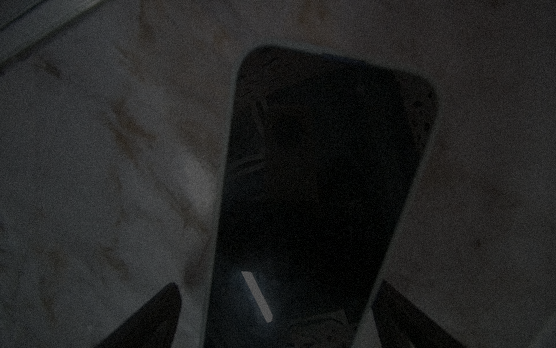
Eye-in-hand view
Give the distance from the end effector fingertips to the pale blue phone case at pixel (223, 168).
Around 2.4 inches
